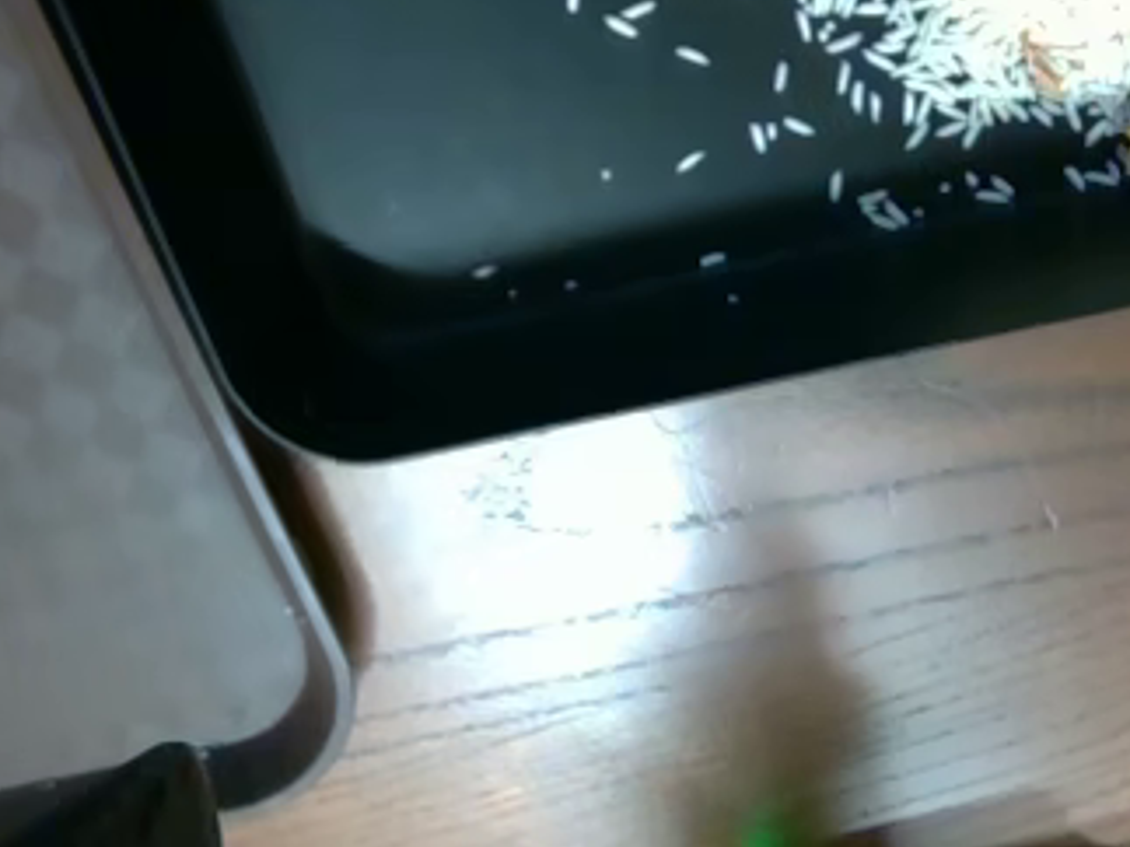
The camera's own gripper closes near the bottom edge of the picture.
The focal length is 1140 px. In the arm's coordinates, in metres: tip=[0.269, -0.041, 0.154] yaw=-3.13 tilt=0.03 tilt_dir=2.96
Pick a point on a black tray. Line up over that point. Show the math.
Black tray: at (606, 323)
Spot straight below the gripper: (641, 258)
Offset right in the image ≈ -0.008 m
Offset up in the image ≈ -0.013 m
Image right, in the arm's axes = (cos(yaw), sin(yaw)) = (cos(-3.13), sin(-3.13)) = (-1.000, -0.012)
Image up, in the arm's axes = (-sin(yaw), cos(yaw)) = (0.012, -1.000)
Move = offset right * image right + offset up * image up = -0.008 * (-1.000, -0.012) + (-0.013) * (0.012, -1.000) = (0.008, 0.013) m
New position = tip + move = (0.269, -0.041) + (0.008, 0.013) = (0.277, -0.028) m
Length of the move = sqrt(0.008^2 + 0.013^2) = 0.015 m
Lined up before moving (within 0.02 m)? 0.015 < 0.02, so yes
